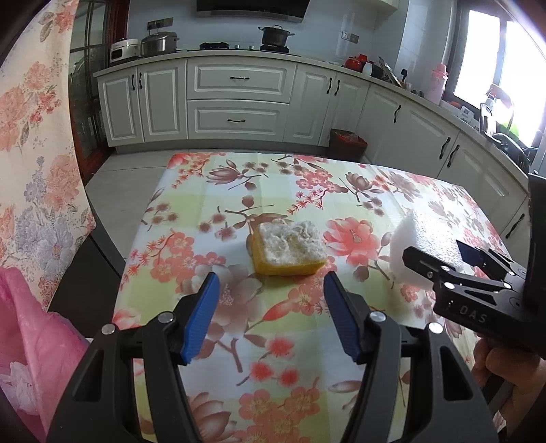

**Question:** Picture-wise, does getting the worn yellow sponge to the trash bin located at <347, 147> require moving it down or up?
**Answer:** up

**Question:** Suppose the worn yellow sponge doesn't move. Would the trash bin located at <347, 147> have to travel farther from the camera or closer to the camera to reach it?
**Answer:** closer

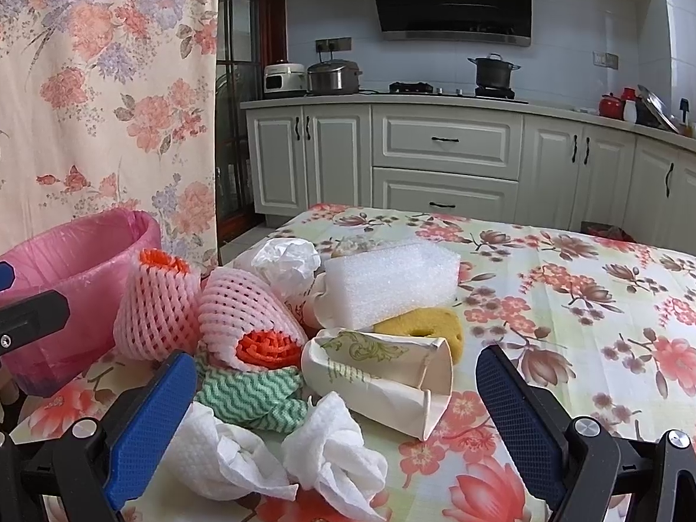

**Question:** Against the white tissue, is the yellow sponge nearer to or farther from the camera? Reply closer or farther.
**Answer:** farther

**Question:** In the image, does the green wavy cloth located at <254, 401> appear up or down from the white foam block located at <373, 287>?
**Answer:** down

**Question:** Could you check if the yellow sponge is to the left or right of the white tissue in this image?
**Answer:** right

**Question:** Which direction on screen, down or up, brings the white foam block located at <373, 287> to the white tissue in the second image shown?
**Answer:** down

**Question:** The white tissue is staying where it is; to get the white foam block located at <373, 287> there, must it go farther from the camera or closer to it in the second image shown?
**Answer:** closer

